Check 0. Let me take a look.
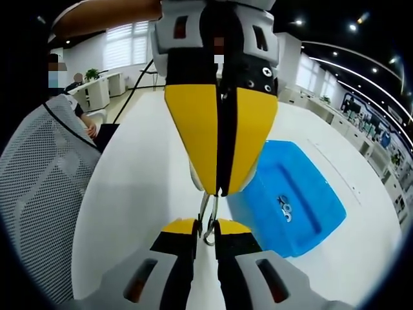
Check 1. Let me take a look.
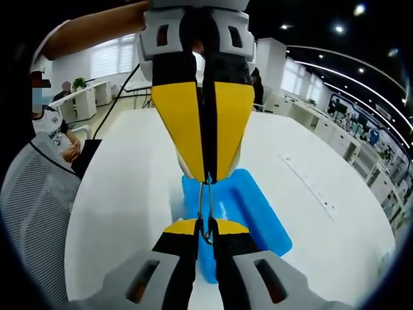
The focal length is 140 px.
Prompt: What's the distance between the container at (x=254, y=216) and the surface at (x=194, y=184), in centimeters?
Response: 12 cm.

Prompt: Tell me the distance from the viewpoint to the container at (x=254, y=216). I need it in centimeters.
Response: 21 cm.

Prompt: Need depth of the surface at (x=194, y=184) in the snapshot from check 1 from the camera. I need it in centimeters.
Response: 23 cm.

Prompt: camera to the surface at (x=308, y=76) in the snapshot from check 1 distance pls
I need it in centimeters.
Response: 373 cm.

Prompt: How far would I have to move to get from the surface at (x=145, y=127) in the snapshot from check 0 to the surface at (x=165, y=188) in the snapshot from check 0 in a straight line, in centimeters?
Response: 19 cm.

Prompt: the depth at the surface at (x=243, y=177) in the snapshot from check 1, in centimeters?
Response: 25 cm.

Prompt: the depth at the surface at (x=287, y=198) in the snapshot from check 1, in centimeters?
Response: 27 cm.

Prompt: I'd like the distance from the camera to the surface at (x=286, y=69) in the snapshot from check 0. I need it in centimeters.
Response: 298 cm.

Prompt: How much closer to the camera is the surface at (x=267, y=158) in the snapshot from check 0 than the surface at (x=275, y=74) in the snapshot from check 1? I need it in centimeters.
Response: 313 cm.

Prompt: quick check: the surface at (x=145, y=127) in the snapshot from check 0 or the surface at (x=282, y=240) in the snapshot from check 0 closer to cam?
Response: The surface at (x=282, y=240) in the snapshot from check 0.

